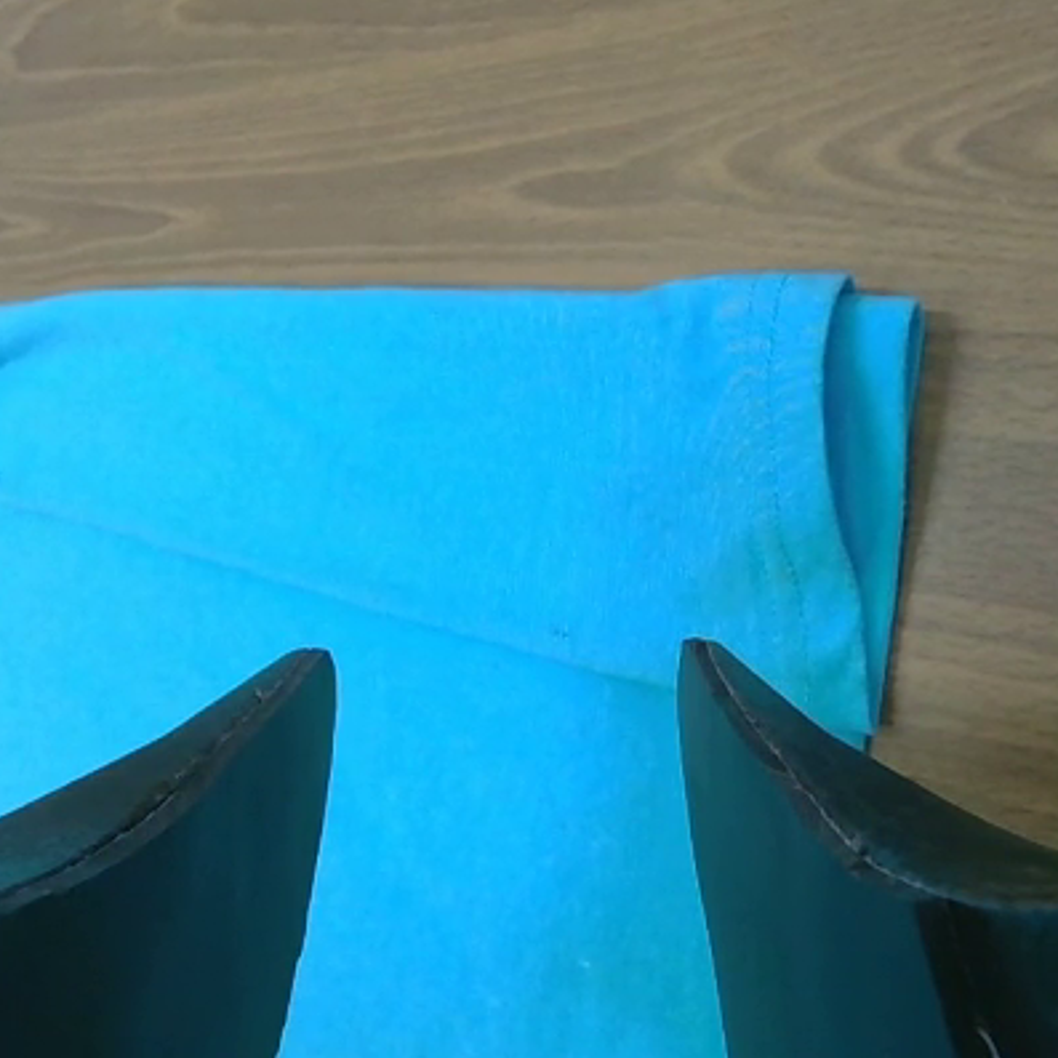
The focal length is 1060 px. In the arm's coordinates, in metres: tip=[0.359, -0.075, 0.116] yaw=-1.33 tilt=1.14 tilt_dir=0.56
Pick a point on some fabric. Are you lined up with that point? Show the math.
Fabric: pixel (17, 531)
Where the gripper would land if it went straight down: (753, 678)
Error right in the image ≈ -0.282 m
Error up in the image ≈ 0.060 m
Image right, in the arm's axes = (cos(yaw), sin(yaw)) = (cos(-1.33), sin(-1.33)) = (0.238, -0.971)
Image up, in the arm's axes = (-sin(yaw), cos(yaw)) = (0.971, 0.238)
Move = error right × image right + error up × image up = -0.282 × (0.238, -0.971) + 0.060 × (0.971, 0.238) = (-0.009, 0.288) m
New position = tip + move = (0.359, -0.075) + (-0.009, 0.288) = (0.350, 0.213) m
Length of the move = √((-0.009)² + 0.288²) = 0.288 m
Lined up (within 0.02 m)? 0.288 ≥ 0.02, so no
